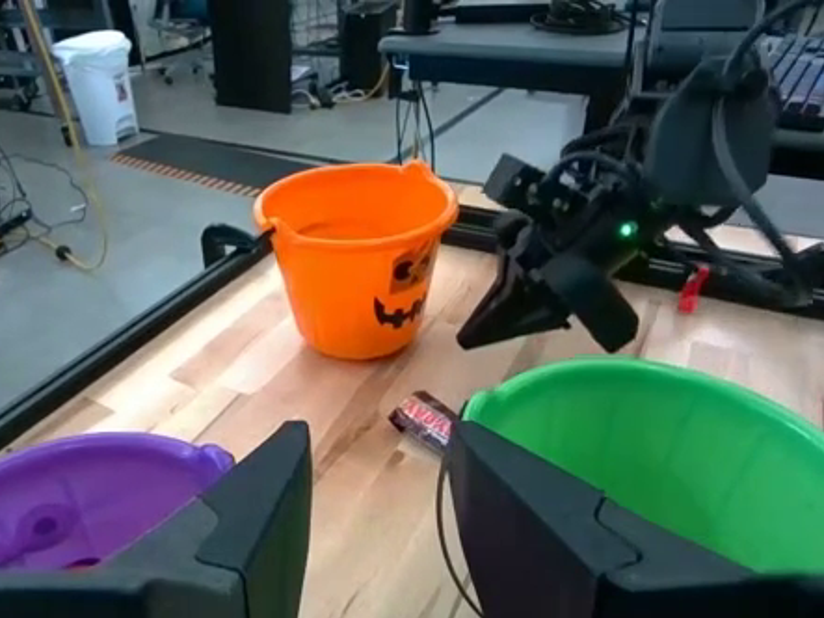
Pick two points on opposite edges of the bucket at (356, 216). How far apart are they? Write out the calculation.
True span ~ 18.3 cm
Opposite edges: (354, 164), (360, 358)
Span in pixels = sqrt((360 - 354)**2 + (358 - 164)**2) = 194 px
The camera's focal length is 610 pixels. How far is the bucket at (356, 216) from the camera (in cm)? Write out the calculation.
Distance = focal length * true span / span in pixels = 610 * 18.3 / 194 = 57.5 cm
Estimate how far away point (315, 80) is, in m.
4.42
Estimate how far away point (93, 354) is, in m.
0.55
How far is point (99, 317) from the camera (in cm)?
223.5
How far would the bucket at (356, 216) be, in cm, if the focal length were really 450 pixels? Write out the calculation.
Distance = focal length * true span / span in pixels = 450 * 18.3 / 194 = 42.4 cm
